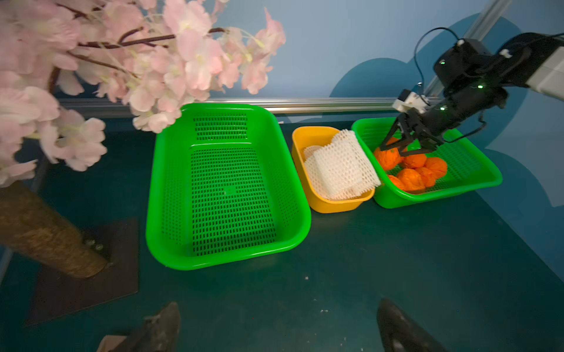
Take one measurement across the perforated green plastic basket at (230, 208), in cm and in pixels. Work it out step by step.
True size ≈ 25.7 cm
Edge pixels: (149, 195), (293, 166)
Size in the image = √((293 − 149)² + (195 − 166)²) = 147 px
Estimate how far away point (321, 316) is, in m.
0.350
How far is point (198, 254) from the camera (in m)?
0.367
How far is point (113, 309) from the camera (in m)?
0.308
